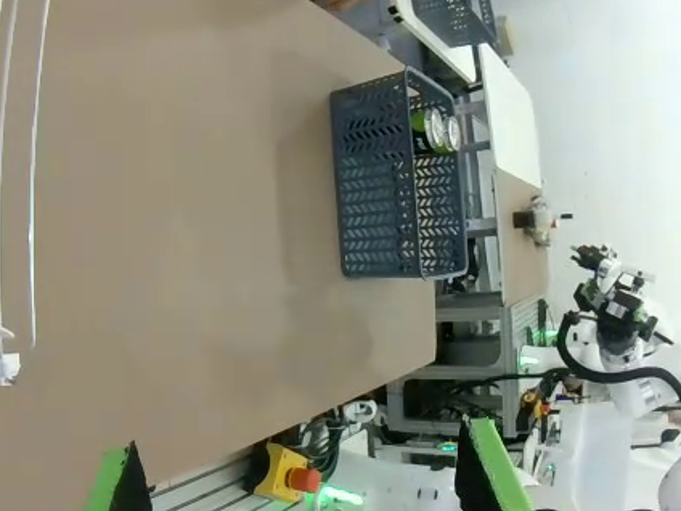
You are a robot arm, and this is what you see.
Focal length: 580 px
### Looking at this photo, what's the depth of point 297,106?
77.0 cm, roughly.

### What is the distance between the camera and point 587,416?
About 267.6 cm.

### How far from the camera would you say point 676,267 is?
I'd say 335.6 cm.

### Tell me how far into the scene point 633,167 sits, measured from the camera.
Somewhere near 352.3 cm.

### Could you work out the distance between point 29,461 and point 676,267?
383.0 cm

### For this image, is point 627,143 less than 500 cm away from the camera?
Yes

